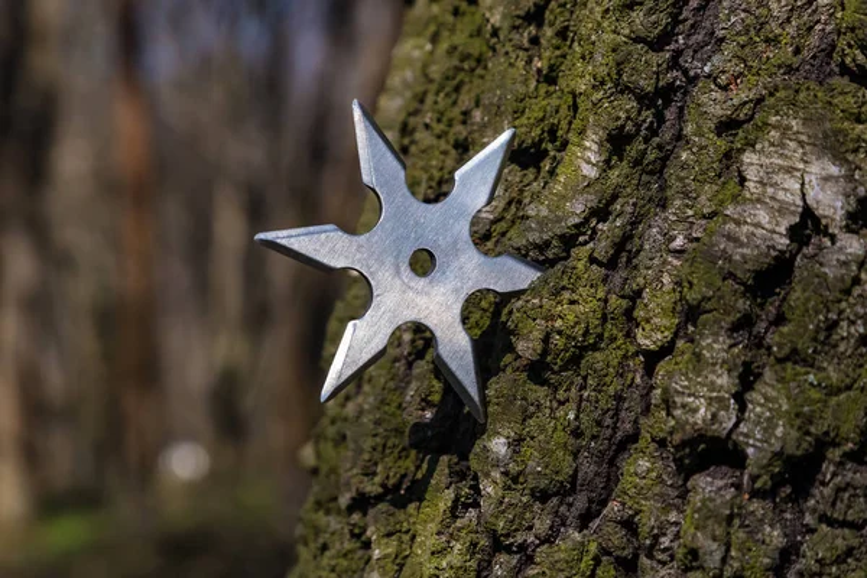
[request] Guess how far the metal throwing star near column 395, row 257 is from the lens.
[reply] 42.2 cm.
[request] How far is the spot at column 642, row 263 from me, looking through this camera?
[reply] 43.4 cm.
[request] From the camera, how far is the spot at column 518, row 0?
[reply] 47.9 cm.
